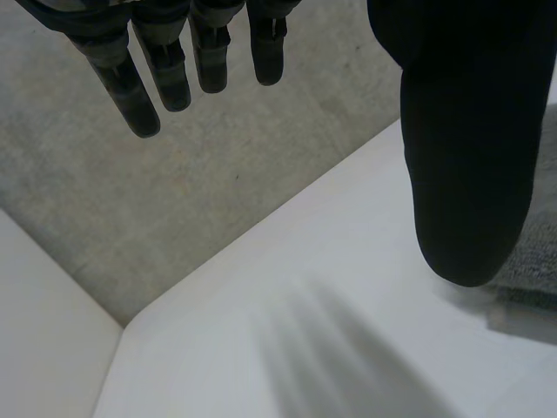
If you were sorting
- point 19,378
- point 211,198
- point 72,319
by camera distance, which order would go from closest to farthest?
point 19,378
point 72,319
point 211,198

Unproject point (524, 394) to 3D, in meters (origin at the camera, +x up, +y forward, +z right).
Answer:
(-0.095, 0.177, 0.128)

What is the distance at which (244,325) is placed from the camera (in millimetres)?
402

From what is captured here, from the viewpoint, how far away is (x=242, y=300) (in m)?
0.456

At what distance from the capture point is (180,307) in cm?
56.5

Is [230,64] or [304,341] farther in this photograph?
[230,64]

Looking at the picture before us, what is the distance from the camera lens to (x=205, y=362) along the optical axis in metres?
0.383

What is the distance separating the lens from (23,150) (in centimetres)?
57.5

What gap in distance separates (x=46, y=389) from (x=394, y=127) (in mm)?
705

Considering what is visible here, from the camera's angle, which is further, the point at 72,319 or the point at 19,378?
the point at 72,319

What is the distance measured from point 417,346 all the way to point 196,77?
56.3 centimetres

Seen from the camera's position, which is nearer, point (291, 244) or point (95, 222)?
point (291, 244)

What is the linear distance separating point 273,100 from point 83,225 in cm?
42.6

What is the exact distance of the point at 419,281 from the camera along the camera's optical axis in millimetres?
293

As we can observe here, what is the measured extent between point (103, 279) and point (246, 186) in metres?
0.328

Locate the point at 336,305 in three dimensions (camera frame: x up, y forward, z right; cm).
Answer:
(-9.1, 33.3, 5.6)

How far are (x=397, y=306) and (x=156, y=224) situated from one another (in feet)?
1.648

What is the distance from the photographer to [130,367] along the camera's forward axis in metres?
0.496

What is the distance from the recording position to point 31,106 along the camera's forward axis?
564 mm

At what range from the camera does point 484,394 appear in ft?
0.618

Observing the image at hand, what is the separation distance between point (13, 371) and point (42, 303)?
134mm

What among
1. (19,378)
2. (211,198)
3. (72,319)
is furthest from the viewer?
(211,198)

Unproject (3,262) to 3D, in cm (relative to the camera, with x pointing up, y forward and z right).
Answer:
(-7.4, 49.8, -40.6)
